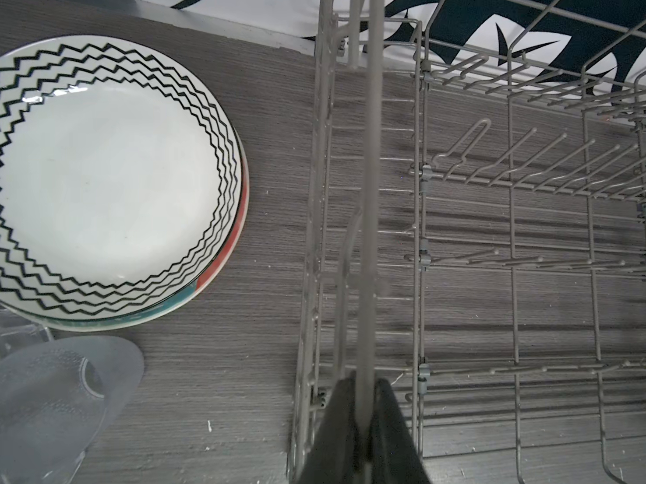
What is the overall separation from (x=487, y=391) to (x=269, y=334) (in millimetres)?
247

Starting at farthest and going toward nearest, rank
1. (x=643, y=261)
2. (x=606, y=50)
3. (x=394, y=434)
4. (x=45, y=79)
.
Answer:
(x=643, y=261) → (x=606, y=50) → (x=45, y=79) → (x=394, y=434)

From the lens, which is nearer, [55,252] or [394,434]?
[394,434]

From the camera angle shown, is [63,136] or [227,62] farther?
[227,62]

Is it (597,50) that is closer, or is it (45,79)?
(45,79)

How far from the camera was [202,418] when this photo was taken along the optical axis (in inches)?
11.38

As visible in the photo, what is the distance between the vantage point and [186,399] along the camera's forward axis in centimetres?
28.9

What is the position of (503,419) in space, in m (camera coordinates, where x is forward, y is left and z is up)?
(0.313, -0.203, -0.186)

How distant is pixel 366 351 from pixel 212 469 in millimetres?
287

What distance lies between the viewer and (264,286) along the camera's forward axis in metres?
0.30

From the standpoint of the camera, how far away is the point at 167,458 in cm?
28.3

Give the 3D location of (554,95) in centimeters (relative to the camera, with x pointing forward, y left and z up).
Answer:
(36.4, -31.9, 19.0)

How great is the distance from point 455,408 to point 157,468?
28.9 centimetres

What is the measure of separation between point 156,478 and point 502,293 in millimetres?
384

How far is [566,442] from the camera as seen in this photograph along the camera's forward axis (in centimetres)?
31.7

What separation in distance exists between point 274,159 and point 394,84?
0.17 m

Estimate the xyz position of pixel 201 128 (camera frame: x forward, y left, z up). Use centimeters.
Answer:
(26.9, 10.5, 9.4)

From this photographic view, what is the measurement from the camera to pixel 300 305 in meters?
0.31

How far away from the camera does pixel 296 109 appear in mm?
327

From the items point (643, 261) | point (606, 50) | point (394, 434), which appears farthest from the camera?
point (643, 261)

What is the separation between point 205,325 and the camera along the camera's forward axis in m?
0.30

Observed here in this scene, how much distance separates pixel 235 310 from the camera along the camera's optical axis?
0.30 meters

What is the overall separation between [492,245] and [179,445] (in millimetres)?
375
